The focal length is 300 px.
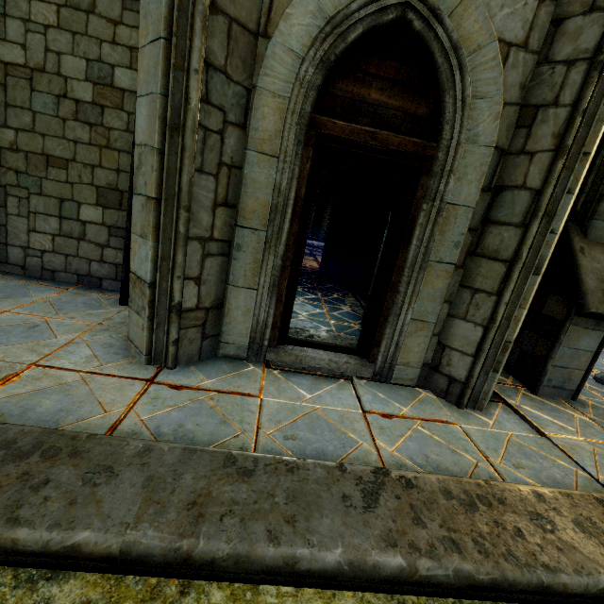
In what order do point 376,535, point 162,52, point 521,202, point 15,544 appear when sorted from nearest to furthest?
1. point 15,544
2. point 376,535
3. point 162,52
4. point 521,202

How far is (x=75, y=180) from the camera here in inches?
190

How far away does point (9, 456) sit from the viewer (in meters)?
1.84

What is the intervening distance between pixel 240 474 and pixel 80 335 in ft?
9.17

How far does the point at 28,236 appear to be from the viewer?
4973 mm

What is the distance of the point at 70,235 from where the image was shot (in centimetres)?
500

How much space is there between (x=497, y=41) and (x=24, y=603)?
17.4 feet

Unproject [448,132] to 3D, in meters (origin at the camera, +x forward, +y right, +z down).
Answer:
(3.15, 1.53, -1.77)

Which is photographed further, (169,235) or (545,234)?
(545,234)

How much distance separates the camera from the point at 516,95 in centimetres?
308

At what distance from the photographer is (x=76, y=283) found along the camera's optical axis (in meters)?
5.18

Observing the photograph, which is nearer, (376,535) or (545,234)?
(376,535)

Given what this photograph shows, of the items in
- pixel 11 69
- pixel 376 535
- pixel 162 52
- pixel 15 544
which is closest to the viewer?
pixel 15 544

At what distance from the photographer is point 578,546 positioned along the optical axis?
2016mm

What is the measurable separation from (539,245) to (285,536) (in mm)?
3587

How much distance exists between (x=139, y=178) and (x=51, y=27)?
12.4 feet

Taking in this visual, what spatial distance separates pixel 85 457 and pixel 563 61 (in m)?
5.17

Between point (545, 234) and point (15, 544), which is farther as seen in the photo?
point (545, 234)

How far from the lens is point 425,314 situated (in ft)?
12.1

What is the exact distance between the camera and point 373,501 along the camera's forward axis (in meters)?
2.04

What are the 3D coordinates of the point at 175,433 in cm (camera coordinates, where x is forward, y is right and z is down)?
(244, -103, 107)

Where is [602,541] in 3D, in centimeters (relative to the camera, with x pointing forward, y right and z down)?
(210, 209, 166)

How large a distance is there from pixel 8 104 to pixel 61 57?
1083 mm
